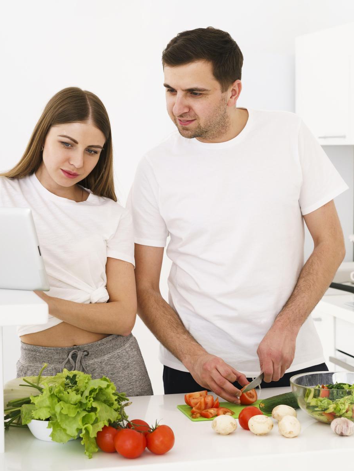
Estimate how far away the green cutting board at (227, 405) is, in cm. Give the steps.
Edges: (177, 406), (262, 400)
Real span ≈ 20.9 cm
Span in the image = √((262 − 177)² + (406 − 400)²) = 85 px
Focal length ≈ 600 px
Depth = focal length × real span ÷ span in the image = 600 × 20.9 ÷ 85 = 147.5 cm
